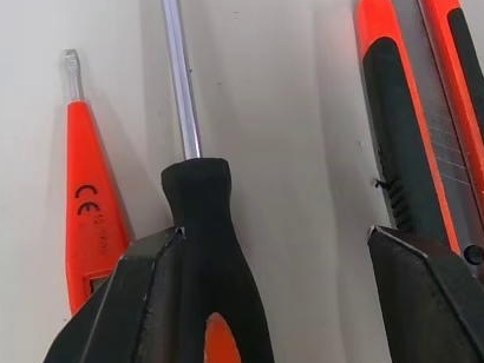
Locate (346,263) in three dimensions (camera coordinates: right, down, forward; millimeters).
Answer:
(25, 20, 112)

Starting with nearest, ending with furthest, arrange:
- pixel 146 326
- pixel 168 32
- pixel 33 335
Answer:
pixel 146 326 → pixel 33 335 → pixel 168 32

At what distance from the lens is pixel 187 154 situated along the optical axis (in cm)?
11.8

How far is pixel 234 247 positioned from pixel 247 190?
0.02 meters

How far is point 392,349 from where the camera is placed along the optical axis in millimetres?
94

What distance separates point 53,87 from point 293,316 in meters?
0.08

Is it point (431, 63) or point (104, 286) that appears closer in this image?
point (104, 286)

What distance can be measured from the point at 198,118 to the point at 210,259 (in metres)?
0.04

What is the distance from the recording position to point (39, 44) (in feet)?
0.42

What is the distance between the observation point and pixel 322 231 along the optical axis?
0.11 m

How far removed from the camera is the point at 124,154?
11.7cm

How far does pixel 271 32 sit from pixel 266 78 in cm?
1.4

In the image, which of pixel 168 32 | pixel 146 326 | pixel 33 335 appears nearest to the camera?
pixel 146 326

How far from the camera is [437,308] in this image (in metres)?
0.07

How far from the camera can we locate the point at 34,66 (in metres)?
0.12

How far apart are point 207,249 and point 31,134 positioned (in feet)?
0.18

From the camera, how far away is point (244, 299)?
0.10 meters

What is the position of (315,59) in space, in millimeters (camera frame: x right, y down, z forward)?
(20, -32, 128)

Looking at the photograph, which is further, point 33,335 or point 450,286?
point 33,335

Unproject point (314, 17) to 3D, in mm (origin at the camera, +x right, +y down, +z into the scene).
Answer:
(20, -45, 131)

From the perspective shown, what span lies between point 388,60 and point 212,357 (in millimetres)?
86

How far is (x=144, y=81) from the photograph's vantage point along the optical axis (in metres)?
0.12
